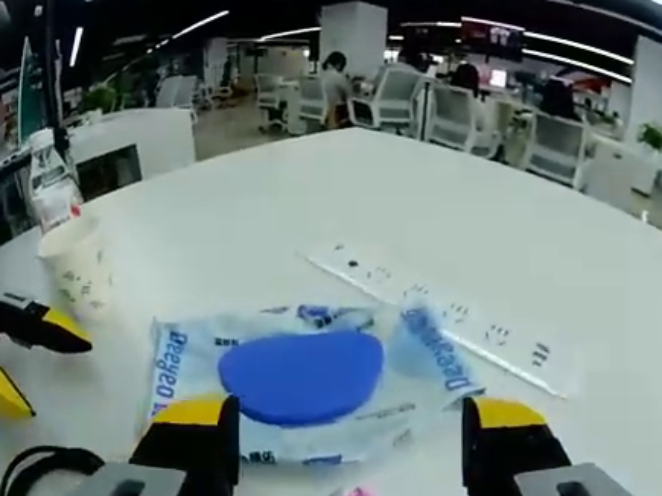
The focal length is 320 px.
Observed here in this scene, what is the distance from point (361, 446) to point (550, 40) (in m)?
5.305

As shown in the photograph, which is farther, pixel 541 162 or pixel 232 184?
pixel 541 162

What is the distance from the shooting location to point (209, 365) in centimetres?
20.0

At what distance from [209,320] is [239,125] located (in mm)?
4574

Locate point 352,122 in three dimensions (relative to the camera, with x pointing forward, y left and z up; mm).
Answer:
(2768, -187, 1141)

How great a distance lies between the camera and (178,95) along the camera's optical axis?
6.971 feet

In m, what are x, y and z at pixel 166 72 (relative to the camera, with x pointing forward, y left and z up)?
(4.155, 2.681, 2.851)

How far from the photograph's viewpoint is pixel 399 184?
53.2 centimetres

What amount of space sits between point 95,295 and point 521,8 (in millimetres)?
5318

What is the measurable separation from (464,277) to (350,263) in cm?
11.9

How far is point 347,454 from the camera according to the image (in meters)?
0.143

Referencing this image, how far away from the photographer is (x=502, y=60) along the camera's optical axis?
2118 millimetres

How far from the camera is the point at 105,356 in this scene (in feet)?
0.694

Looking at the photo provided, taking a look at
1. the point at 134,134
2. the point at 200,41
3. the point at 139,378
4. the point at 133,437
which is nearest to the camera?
the point at 133,437

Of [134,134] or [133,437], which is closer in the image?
[133,437]

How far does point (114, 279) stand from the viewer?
0.988 feet

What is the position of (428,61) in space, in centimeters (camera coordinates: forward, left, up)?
(255.9, -89.1, 175.8)

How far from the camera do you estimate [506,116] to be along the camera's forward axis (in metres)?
2.319

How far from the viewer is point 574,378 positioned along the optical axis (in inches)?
7.48

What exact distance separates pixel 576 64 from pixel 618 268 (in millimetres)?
4839

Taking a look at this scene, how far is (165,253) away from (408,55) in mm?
3139

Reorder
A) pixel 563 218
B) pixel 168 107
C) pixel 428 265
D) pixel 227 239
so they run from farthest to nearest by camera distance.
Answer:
pixel 168 107 → pixel 563 218 → pixel 227 239 → pixel 428 265

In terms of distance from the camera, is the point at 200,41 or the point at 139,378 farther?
the point at 200,41
